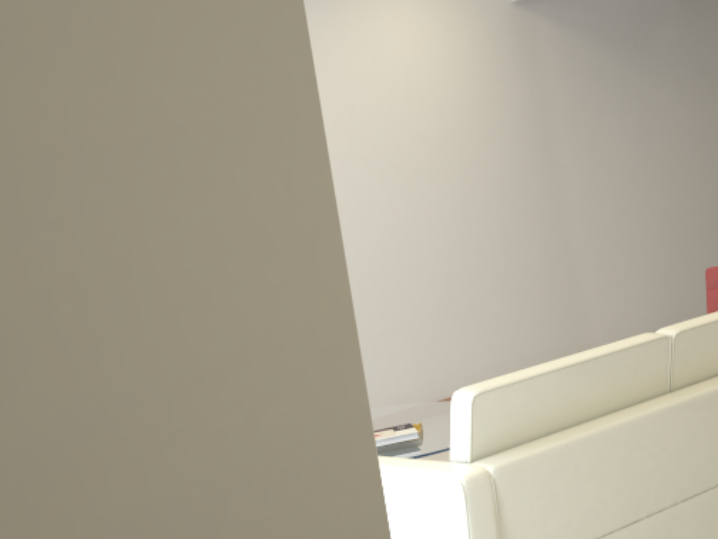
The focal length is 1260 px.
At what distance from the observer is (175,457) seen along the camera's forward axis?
3.34 feet

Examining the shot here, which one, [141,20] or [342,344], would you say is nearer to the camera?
[141,20]

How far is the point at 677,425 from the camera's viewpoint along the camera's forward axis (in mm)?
3583

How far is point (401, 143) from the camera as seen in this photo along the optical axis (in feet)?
27.8

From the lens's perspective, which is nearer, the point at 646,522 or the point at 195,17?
the point at 195,17

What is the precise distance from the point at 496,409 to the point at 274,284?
89.4 inches

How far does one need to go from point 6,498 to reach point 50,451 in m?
0.04

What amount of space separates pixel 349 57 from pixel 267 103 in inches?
287

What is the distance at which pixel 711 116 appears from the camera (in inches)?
407

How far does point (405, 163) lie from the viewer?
27.8ft

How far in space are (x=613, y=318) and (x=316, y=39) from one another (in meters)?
3.19

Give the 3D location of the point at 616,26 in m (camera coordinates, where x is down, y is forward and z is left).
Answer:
(-1.92, 9.75, -2.04)

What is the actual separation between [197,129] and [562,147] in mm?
8475

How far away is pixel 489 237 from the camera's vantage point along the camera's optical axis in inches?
349

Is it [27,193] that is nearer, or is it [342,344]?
[27,193]

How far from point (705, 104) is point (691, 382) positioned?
703 centimetres

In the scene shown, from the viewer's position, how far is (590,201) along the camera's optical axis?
9451mm

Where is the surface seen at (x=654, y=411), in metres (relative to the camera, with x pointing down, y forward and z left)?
(0.39, 3.52, -0.82)

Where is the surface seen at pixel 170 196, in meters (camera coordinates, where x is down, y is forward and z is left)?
(-0.06, 1.02, 0.15)

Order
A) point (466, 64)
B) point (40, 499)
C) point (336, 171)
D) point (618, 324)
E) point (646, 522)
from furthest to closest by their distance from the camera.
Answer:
point (618, 324) → point (466, 64) → point (336, 171) → point (646, 522) → point (40, 499)

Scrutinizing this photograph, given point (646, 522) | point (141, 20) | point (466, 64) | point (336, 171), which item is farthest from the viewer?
point (466, 64)

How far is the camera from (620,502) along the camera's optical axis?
348 cm

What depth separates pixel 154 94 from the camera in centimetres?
102
